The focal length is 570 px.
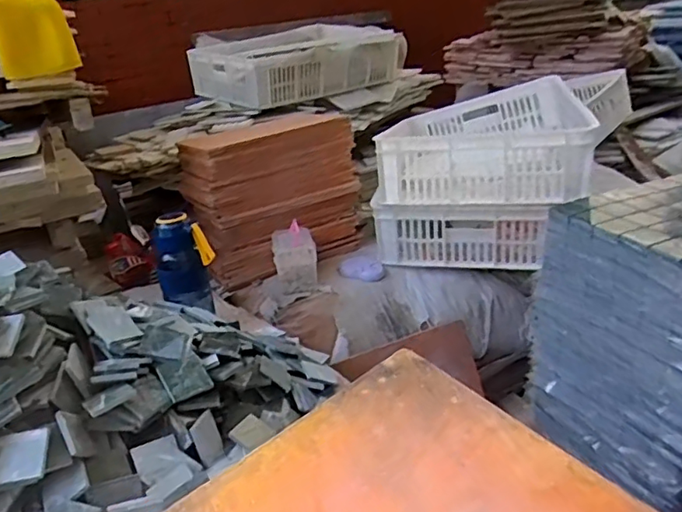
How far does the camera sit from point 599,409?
1089mm

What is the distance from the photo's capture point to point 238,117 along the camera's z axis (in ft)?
5.20

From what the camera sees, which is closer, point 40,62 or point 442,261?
point 40,62

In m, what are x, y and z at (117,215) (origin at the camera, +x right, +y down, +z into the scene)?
(-0.890, -0.162, 2.189)

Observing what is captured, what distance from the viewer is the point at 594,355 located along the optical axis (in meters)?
1.06

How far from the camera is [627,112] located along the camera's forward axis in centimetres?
231.4

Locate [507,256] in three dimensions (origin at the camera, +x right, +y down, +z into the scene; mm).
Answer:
(358, 1, 1257)

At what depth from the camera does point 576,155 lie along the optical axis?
1111mm

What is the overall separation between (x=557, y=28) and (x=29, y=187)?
2.02 metres

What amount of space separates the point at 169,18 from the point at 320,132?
1.63 m

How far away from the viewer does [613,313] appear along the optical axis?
100.9 centimetres

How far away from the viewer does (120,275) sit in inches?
52.59

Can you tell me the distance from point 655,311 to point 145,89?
2.28 m

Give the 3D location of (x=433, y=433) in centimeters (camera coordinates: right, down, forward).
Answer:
(6.9, 13.3, 43.3)

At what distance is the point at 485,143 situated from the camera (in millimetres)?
1119

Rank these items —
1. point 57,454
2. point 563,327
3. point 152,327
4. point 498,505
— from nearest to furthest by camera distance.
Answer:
point 498,505
point 57,454
point 152,327
point 563,327

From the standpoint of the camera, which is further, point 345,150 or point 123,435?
point 345,150

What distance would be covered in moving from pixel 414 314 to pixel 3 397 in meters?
0.84

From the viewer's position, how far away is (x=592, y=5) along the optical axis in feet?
7.23

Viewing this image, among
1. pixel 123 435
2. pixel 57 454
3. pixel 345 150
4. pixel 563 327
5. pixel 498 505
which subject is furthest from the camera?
pixel 345 150

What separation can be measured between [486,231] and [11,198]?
0.92m

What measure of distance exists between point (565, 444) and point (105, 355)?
0.95 meters

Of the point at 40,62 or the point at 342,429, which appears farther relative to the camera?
the point at 40,62
